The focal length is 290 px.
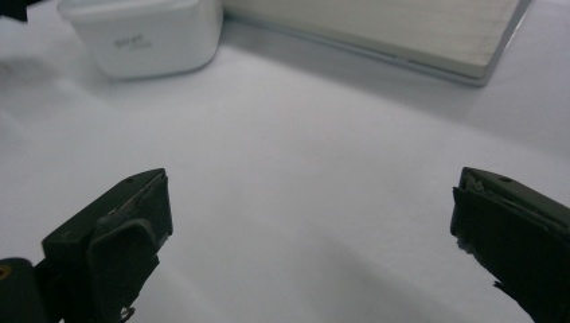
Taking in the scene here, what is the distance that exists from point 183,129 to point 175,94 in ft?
0.152

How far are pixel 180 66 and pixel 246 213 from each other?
158 millimetres

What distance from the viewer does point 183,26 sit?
8.83 inches

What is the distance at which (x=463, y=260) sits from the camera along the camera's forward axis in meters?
0.135

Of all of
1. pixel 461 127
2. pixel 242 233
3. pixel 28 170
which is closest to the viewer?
pixel 242 233

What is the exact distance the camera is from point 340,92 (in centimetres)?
22.2

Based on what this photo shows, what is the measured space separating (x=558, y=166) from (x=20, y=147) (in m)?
0.359

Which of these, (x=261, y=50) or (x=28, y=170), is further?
(x=261, y=50)

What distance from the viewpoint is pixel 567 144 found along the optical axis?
0.167 metres

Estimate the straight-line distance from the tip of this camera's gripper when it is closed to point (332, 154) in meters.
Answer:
0.076

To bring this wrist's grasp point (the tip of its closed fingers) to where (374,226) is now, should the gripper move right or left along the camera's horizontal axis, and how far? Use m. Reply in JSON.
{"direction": "right", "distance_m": 0.038}

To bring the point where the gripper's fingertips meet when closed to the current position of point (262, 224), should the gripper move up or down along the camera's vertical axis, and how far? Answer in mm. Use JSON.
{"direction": "down", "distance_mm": 28}

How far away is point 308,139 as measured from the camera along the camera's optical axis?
195 millimetres

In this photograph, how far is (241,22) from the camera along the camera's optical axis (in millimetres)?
309

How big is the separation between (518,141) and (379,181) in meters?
0.088

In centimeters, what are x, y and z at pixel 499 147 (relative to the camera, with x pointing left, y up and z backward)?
(-12.8, 0.8, -17.2)

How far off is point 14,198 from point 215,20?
202 mm

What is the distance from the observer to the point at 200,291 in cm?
14.0

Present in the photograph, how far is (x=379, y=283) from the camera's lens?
0.133 meters

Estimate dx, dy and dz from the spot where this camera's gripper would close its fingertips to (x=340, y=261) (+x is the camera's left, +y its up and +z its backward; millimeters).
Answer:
(-18, -42, -29)

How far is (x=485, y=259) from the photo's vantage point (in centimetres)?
7.7

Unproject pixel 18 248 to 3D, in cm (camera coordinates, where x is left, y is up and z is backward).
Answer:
(15.3, -5.0, -16.7)

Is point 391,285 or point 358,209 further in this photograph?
point 358,209

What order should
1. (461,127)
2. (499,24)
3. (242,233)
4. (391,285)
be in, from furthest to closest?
(499,24) > (461,127) > (242,233) > (391,285)

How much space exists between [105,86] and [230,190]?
179 millimetres

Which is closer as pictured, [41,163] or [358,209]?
[358,209]

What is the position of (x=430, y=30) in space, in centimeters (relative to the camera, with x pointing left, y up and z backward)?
(-11.6, 10.4, -23.1)
